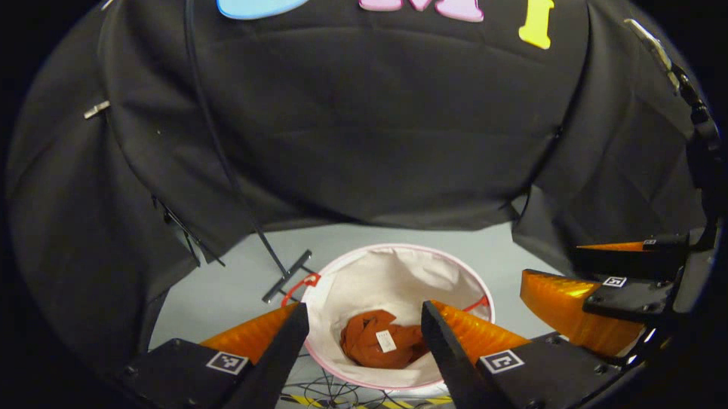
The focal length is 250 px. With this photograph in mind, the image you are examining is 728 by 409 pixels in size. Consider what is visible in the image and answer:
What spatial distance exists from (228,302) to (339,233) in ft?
2.330

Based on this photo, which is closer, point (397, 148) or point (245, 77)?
point (245, 77)

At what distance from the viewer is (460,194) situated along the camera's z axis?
3.125ft

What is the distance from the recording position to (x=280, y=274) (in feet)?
3.467

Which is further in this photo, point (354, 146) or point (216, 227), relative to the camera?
point (216, 227)

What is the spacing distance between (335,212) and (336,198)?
0.095 metres

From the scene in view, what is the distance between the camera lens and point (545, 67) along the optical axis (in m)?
0.511

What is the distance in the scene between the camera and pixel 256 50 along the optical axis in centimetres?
45.9

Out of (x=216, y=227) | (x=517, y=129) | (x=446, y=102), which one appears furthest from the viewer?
(x=216, y=227)

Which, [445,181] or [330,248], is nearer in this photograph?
[445,181]

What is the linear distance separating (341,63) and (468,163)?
589mm

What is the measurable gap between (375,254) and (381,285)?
6.41 inches

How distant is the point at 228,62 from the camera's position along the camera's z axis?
0.467 metres

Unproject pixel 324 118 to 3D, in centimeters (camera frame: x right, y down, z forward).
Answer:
(-11.2, -27.8, 64.1)

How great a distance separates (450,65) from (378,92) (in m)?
0.223

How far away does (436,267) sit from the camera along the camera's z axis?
1.816ft

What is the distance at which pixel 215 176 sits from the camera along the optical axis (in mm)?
775

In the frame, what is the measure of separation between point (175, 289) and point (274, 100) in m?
1.310

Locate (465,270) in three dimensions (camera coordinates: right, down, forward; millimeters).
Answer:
(239, 177, 512)

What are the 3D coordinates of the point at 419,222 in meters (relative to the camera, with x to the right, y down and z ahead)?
(0.253, 0.094, 1.069)

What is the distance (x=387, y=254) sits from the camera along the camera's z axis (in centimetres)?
55.7

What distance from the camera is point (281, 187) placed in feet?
2.742

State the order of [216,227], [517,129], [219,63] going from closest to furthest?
[219,63], [517,129], [216,227]
